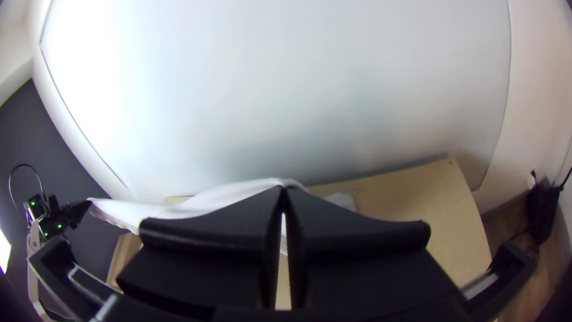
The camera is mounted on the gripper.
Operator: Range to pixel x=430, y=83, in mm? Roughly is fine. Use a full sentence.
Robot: The range from the camera to pixel x=430, y=83 is 391 millimeters.
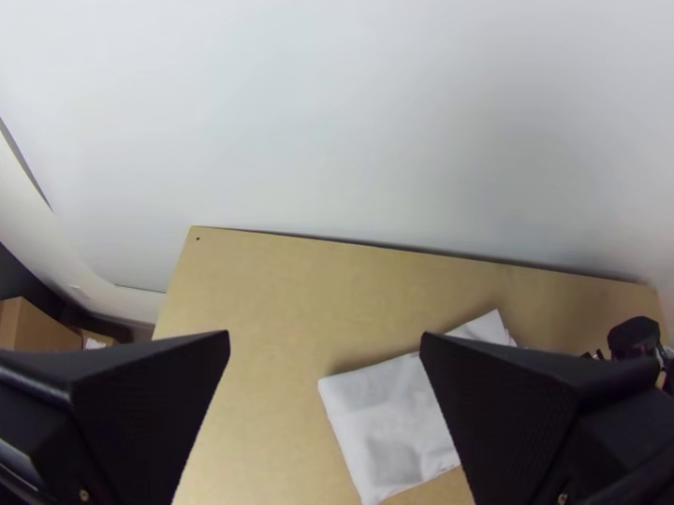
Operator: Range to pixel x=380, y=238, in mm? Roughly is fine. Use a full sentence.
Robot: The range from the camera to pixel x=380, y=238 is 577 millimeters.
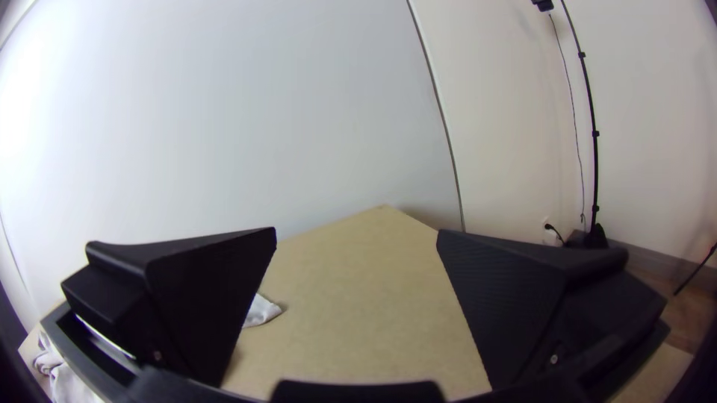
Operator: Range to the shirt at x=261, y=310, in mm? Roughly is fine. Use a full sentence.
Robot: The range from the camera to the shirt at x=261, y=310 is 295 millimeters.
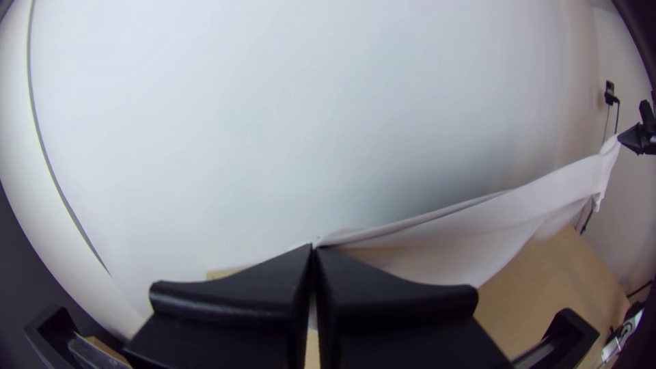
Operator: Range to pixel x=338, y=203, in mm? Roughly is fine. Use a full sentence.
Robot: The range from the camera to pixel x=338, y=203 is 529 millimeters.
